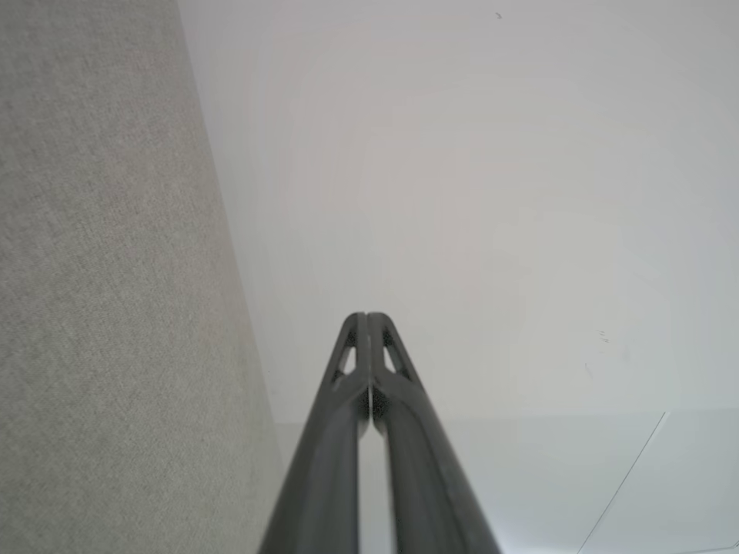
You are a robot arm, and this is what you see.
Input: How far back from the lens is pixel 75,295?
Output: 18.5 cm or so.
Input: Along the viewing direction, how far away is pixel 18,322?
Output: That's 15.5 cm.
Input: Is pixel 158,50 out past 41 cm from the camera?
Output: No
Input: Is pixel 88,46 further back in the scene than pixel 158,205?
Output: No
